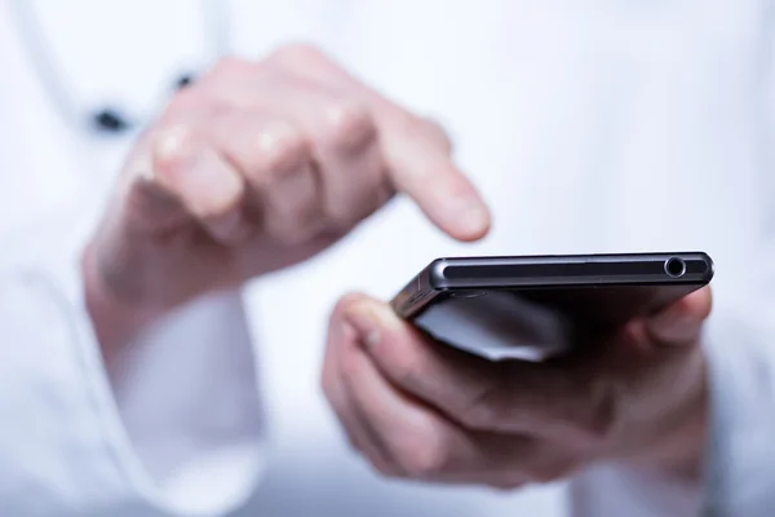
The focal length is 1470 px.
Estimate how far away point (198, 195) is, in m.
0.459
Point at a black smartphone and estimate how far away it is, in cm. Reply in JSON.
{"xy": [544, 299], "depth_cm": 36.8}
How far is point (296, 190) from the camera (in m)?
0.487
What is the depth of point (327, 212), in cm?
51.5
